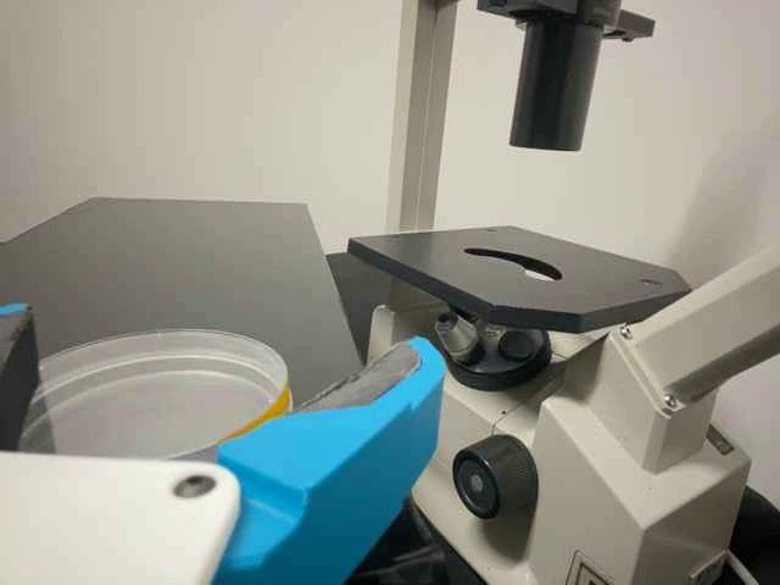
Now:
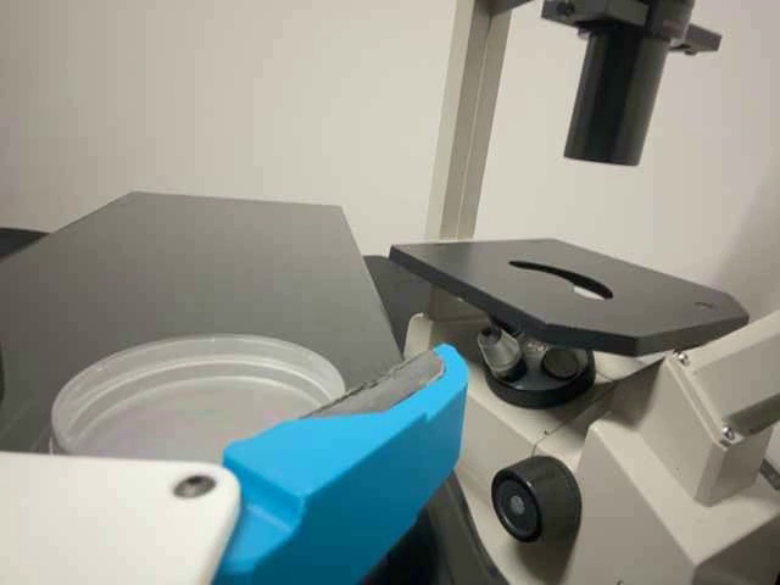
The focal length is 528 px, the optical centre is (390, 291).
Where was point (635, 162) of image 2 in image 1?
[577, 148]
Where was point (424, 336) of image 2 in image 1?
[387, 327]
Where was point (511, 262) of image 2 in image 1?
[466, 250]
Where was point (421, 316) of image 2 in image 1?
[383, 307]
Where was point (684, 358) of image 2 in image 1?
[626, 332]
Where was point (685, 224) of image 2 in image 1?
[640, 208]
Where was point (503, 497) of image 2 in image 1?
[464, 477]
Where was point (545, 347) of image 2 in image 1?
[502, 331]
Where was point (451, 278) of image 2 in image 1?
[406, 267]
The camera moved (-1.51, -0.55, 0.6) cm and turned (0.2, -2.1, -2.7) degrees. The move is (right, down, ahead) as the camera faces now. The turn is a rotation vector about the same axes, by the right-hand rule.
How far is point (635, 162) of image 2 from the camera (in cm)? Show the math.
Match in image 1: (577, 148)
Lens distortion: small
With the camera's turn undone = (577, 148) rotated by (-0.2, 2.1, 2.7) degrees = (606, 158)
Parallax in x = 606 - 635 = -29 px
Pixels from centre = 606 - 390 = 216 px
Depth = (focal length * move right - pixels from centre * move ahead) / parallax = (528 * (-1.51) - 216 * 0.6) / (-29) = (-797.28 - 129.6) / (-29) = -926.88 / (-29) = 32.0 cm
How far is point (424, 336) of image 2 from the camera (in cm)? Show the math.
Match in image 1: (387, 327)
Lens distortion: small
With the camera's turn undone = (387, 327) rotated by (-0.2, 2.1, 2.7) degrees = (405, 329)
Parallax in x = 405 - 424 = -19 px
Pixels from centre = 405 - 390 = 15 px
Depth = (focal length * move right - pixels from centre * move ahead) / parallax = (528 * (-1.51) - 15 * 0.6) / (-19) = (-797.28 - 9) / (-19) = -806.28 / (-19) = 42.4 cm
